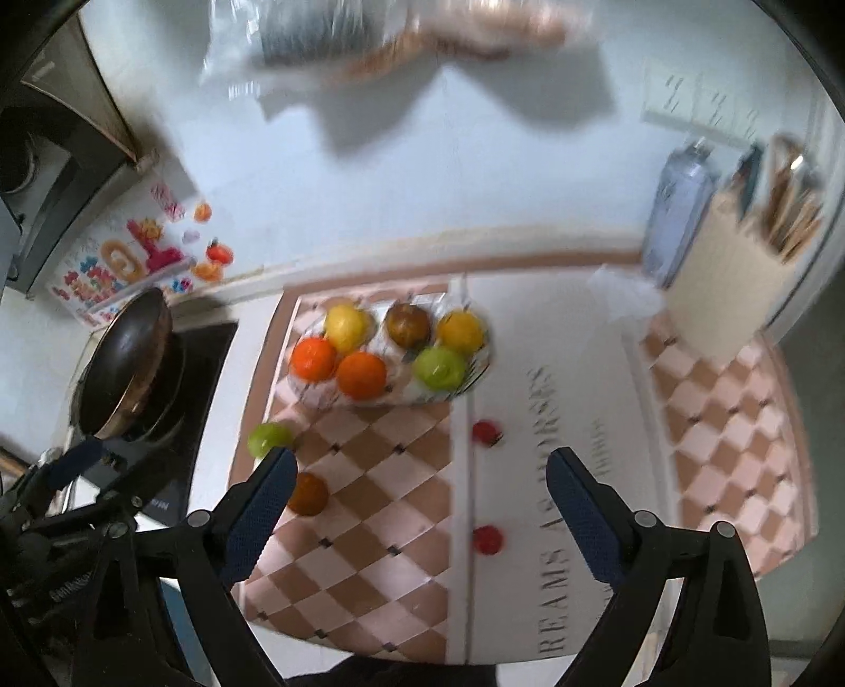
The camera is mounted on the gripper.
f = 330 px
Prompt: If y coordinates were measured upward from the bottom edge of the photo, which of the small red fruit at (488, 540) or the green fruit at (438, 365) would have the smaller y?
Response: the small red fruit

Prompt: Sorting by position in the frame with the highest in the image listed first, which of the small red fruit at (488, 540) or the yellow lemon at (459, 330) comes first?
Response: the yellow lemon

